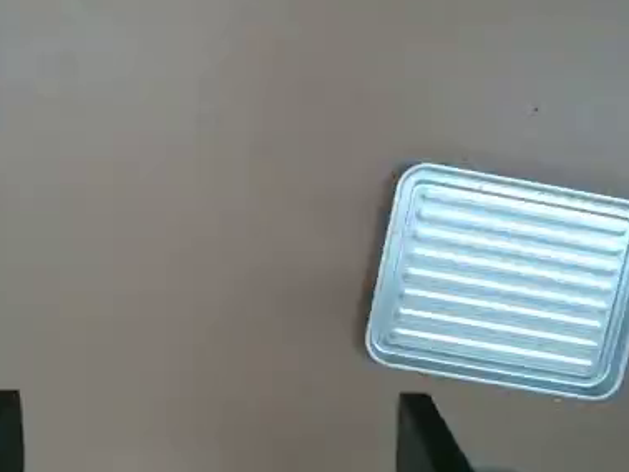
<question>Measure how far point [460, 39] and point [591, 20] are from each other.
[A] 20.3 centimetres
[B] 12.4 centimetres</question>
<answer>B</answer>
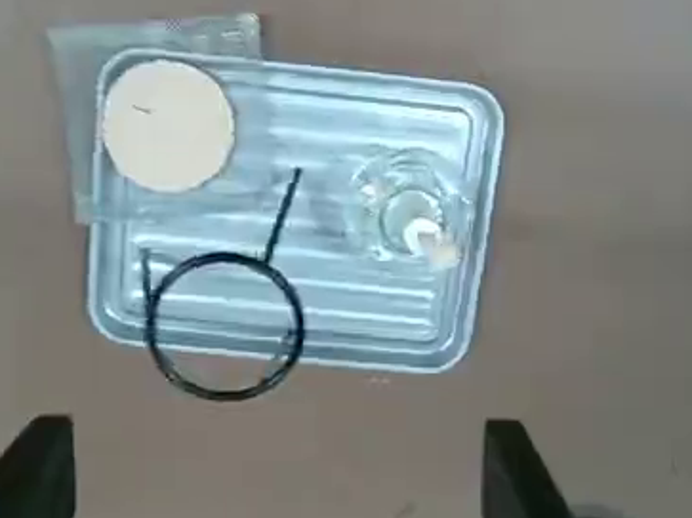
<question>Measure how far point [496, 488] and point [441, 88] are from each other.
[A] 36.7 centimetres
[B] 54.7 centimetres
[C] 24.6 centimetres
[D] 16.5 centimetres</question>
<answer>A</answer>
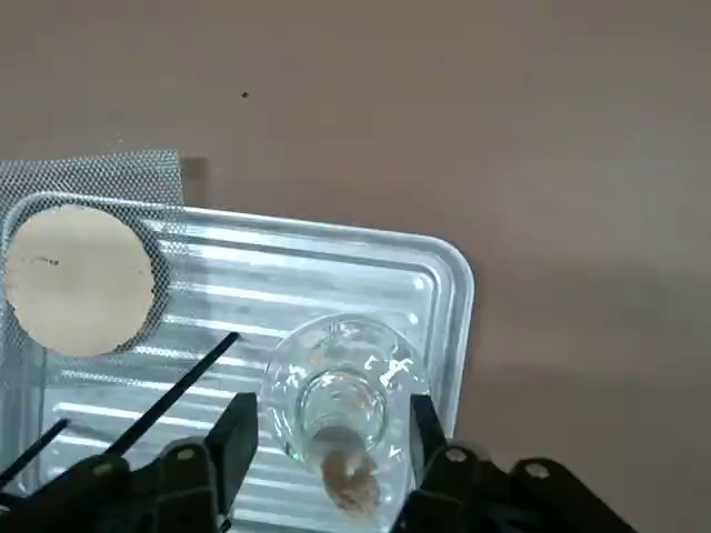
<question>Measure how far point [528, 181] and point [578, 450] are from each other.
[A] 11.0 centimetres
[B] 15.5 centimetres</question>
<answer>B</answer>
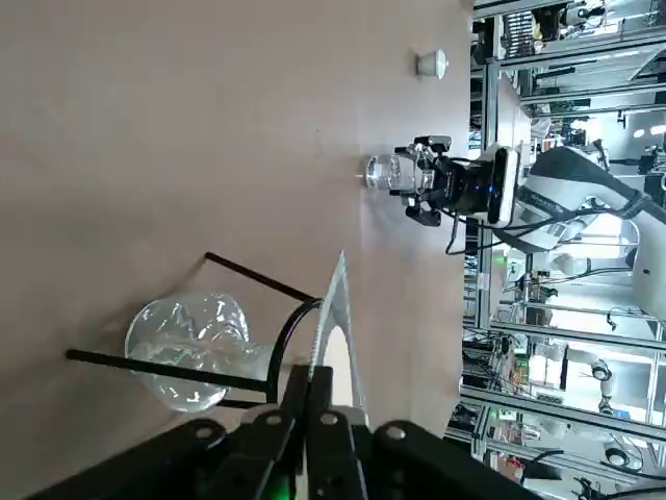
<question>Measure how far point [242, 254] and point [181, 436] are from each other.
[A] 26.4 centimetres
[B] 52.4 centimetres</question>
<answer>A</answer>
